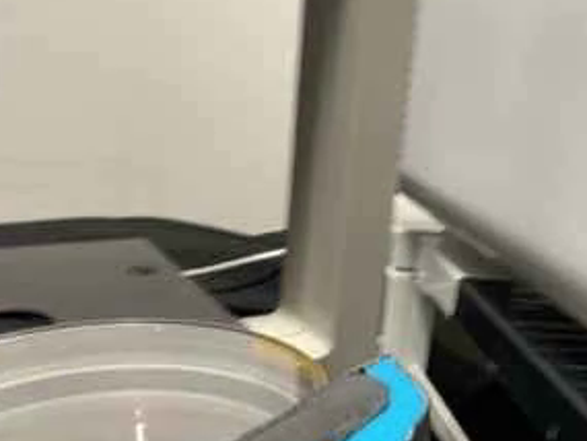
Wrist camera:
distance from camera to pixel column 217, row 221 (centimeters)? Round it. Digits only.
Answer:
110
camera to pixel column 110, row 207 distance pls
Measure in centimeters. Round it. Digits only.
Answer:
108
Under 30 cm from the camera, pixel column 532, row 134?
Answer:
Nope.
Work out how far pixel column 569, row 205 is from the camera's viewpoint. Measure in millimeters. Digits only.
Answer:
351
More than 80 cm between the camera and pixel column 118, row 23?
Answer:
Yep.
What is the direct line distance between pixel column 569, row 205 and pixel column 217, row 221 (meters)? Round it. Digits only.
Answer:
0.78
